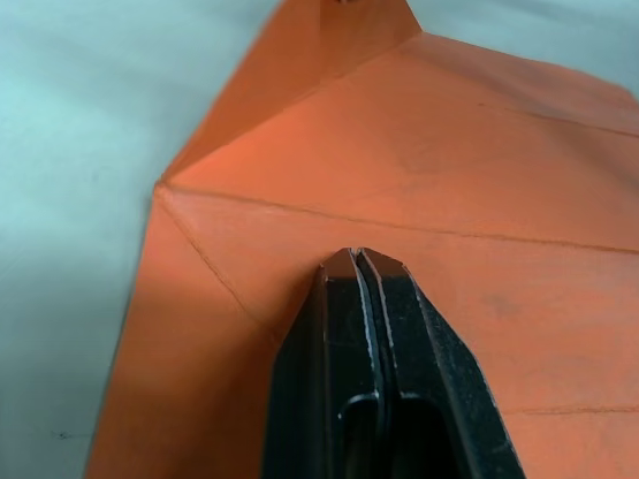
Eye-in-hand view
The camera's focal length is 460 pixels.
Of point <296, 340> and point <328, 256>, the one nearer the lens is point <296, 340>.
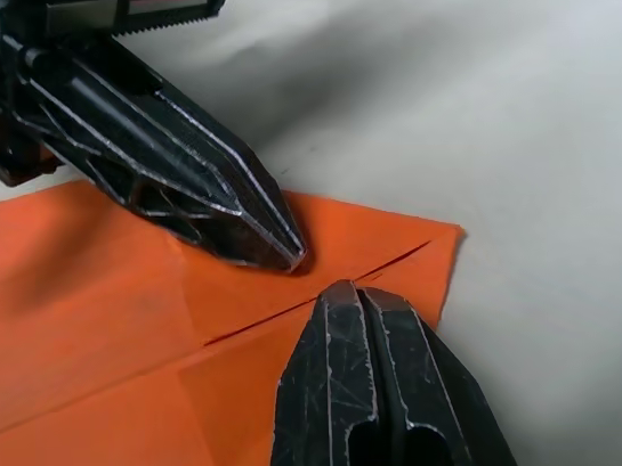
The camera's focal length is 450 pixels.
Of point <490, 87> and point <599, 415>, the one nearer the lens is point <599, 415>.
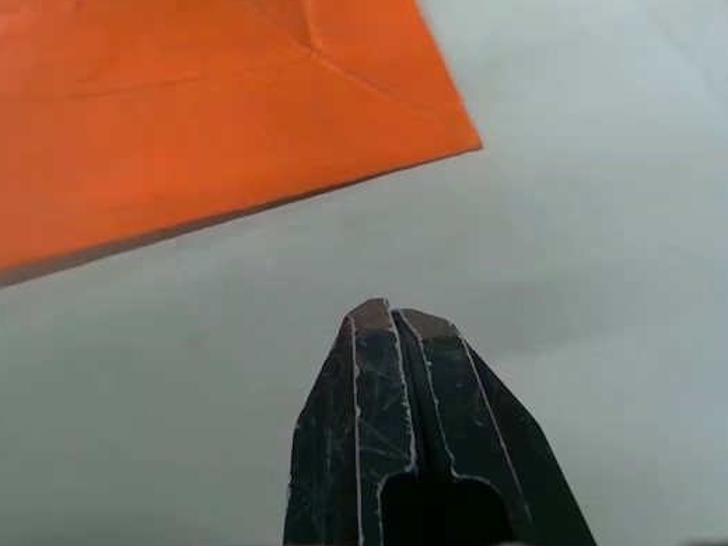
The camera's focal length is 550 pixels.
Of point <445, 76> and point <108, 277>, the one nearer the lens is point <108, 277>.
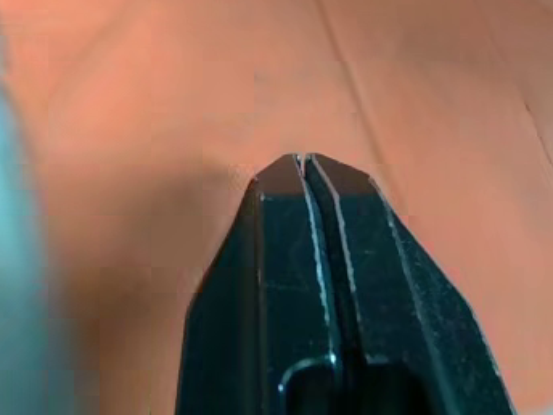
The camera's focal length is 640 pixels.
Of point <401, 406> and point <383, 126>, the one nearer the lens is point <401, 406>.
